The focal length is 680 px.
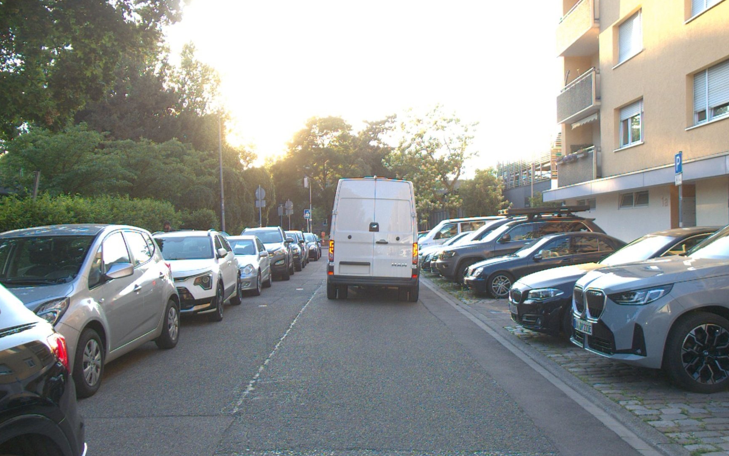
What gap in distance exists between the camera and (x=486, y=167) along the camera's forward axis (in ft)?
213

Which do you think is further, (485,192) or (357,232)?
(485,192)

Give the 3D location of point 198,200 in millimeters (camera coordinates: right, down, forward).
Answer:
(-10104, -1601, 41320)

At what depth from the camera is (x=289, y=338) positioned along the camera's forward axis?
9.72 meters

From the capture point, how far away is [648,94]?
68.5 feet

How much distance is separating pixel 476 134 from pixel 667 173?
44988 mm

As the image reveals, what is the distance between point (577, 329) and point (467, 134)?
2215 inches

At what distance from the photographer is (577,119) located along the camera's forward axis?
28.2 meters

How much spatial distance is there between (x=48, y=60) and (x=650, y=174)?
635 inches

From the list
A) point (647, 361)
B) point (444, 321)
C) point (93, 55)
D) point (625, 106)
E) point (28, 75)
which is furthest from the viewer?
point (625, 106)

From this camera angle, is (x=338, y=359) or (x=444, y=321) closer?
(x=338, y=359)

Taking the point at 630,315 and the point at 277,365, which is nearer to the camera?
the point at 630,315

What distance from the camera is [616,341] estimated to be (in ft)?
22.3

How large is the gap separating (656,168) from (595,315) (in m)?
13.3

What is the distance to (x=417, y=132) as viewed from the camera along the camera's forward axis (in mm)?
63959

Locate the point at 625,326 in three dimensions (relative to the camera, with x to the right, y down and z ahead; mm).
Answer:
(2535, 910, 6569)

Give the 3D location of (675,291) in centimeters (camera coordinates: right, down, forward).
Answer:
(294, 57, 638)

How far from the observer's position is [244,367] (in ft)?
24.8

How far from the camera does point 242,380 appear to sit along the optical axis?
23.1 feet

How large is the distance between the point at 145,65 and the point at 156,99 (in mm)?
36220

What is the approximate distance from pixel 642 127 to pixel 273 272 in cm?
1254

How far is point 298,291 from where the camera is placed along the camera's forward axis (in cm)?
1760

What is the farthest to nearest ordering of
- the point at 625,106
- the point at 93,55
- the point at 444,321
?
1. the point at 625,106
2. the point at 93,55
3. the point at 444,321
